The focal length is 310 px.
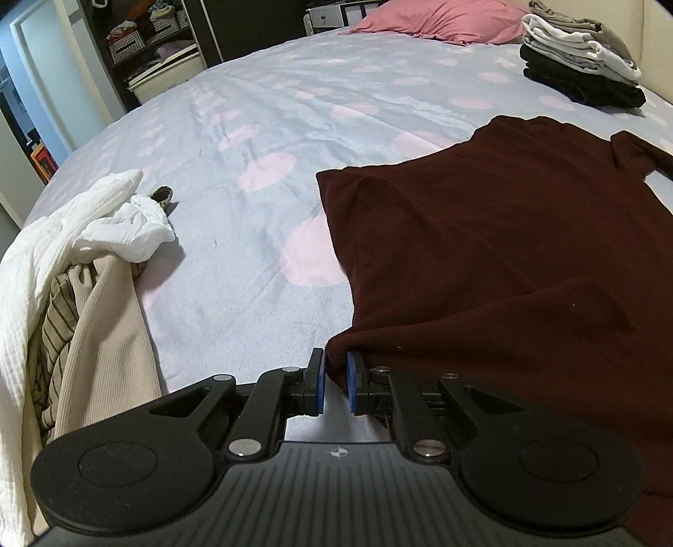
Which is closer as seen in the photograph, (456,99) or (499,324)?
(499,324)

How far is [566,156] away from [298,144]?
1.036 feet

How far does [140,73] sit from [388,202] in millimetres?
2478

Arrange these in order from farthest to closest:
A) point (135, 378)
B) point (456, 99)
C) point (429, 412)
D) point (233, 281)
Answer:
point (456, 99), point (233, 281), point (135, 378), point (429, 412)

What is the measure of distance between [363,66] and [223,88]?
0.39m

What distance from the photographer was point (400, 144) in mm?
323

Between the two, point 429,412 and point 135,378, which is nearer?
point 429,412

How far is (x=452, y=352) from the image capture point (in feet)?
0.48

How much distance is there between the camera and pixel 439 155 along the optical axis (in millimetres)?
288

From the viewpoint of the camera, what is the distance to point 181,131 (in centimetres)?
52.6

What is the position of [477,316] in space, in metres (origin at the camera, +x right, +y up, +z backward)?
(0.073, -0.018, -0.154)

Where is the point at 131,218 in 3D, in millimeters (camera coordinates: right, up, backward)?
(-204, 62, -258)

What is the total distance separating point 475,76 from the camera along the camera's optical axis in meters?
0.47

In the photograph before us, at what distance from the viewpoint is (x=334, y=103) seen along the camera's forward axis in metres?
0.45

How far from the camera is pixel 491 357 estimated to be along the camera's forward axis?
0.14 meters

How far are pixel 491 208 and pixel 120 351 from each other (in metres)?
0.30

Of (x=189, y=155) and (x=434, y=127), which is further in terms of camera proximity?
(x=189, y=155)

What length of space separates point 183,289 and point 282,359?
0.381ft

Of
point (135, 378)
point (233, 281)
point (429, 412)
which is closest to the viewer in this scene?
point (429, 412)

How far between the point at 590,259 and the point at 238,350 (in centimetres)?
26.3

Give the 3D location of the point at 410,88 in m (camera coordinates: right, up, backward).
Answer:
(0.122, 0.326, -0.450)

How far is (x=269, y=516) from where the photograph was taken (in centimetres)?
4.1

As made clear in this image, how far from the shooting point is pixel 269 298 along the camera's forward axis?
22.0cm
